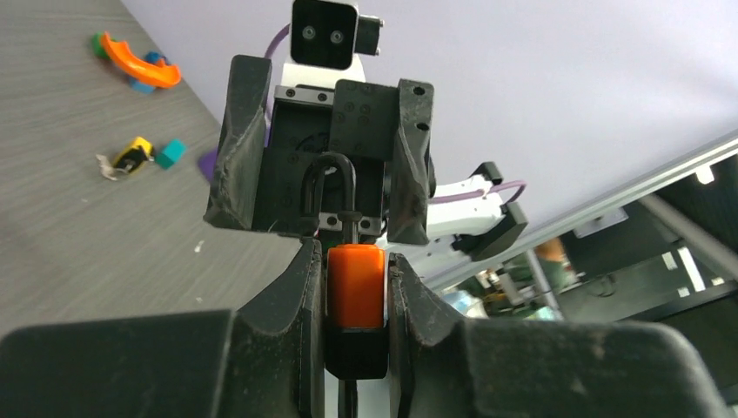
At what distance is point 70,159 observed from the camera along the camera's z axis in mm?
483

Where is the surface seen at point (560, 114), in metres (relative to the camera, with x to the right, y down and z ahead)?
(0.387, -0.193, 0.756)

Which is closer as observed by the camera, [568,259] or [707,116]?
[707,116]

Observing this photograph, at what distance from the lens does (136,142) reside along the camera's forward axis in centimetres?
53.1

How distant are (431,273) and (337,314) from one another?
85.7 cm

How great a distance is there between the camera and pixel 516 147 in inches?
31.30

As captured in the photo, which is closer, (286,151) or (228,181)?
(228,181)

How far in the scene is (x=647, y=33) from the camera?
2.225ft

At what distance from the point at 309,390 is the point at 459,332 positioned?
6.0cm

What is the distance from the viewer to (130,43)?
2.255 feet

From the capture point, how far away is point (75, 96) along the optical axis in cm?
53.4

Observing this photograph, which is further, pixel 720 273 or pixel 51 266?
pixel 720 273

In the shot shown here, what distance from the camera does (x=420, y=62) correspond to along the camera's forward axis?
748mm

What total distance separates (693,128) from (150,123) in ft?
3.337

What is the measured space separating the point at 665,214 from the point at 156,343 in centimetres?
621.2

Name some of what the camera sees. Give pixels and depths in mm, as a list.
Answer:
- orange padlock (355,288): 122 mm

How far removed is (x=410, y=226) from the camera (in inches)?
6.60

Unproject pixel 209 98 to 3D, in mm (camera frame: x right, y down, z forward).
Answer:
(-352, -245, 825)
